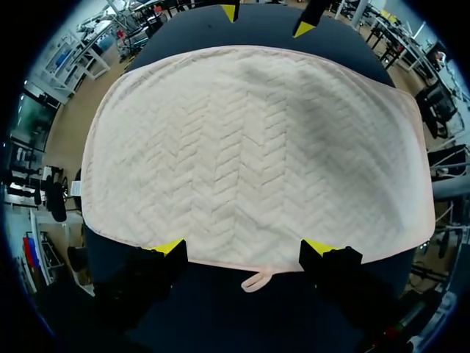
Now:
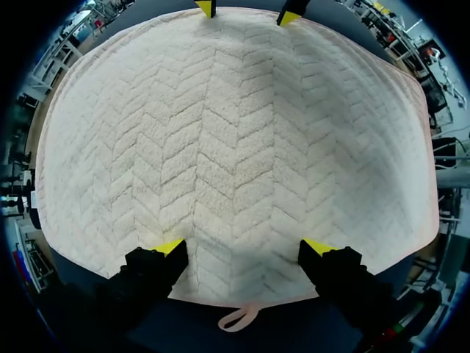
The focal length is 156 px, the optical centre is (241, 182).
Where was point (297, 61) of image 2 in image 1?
[302, 99]
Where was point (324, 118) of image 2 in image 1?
[319, 141]
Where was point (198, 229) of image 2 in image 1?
[237, 208]
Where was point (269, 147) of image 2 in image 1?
[282, 160]
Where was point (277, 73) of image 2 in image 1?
[288, 111]
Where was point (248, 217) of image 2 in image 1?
[269, 202]
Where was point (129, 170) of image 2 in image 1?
[190, 171]
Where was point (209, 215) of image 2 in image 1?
[245, 200]
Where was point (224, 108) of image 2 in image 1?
[255, 135]
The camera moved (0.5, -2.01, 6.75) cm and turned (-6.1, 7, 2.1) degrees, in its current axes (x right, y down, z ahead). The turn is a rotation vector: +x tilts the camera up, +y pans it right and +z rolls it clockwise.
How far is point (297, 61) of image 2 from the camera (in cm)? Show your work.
Match in image 1: (302, 99)
Lens distortion: too large to triangulate
Estimated depth ≈ 11.0 cm
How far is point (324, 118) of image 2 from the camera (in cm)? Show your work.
Match in image 1: (319, 141)
Lens distortion: too large to triangulate
Estimated depth ≈ 10.9 cm
